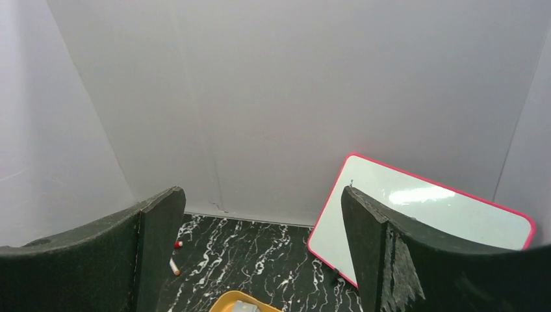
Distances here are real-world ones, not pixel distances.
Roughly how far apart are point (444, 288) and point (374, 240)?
4.0 cm

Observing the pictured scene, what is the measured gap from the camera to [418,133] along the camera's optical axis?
69.8cm

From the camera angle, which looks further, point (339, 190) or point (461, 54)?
point (339, 190)

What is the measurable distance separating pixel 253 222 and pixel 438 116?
0.626 metres

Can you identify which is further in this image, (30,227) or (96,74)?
(96,74)

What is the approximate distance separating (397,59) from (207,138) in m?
0.576

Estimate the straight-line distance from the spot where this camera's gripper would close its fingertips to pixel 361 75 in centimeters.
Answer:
60.9

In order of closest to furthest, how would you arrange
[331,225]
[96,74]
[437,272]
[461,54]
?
[437,272] → [461,54] → [331,225] → [96,74]

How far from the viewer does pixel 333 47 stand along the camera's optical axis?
664mm

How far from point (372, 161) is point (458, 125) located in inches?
8.33

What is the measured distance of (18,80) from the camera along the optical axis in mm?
727

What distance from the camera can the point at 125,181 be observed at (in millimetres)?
1081

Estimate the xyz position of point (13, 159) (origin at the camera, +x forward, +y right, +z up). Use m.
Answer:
(0.726, -0.682, -0.002)

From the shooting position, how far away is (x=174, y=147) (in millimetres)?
944

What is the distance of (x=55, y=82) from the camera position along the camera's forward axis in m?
0.813

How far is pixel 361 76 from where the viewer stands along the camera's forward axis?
0.676 metres

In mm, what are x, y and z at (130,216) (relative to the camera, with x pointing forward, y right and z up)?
(98, -51, -20)

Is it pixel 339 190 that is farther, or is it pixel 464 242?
pixel 339 190

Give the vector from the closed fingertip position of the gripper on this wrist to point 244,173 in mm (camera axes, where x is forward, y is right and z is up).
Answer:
(761, -93, -31)

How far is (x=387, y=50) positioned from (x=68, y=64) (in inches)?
35.87

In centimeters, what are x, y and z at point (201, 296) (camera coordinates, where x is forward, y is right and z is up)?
(71.8, -19.0, -35.3)

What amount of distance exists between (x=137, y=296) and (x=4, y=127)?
88.9cm

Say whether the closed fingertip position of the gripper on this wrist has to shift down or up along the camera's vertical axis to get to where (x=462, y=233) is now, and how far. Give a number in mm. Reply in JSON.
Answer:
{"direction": "down", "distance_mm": 129}

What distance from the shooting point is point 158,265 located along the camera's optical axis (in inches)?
4.55

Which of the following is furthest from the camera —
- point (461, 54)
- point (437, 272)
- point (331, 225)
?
point (331, 225)

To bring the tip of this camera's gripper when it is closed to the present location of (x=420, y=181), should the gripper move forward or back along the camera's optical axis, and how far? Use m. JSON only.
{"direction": "forward", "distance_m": 0.484}

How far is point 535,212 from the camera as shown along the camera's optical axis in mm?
520
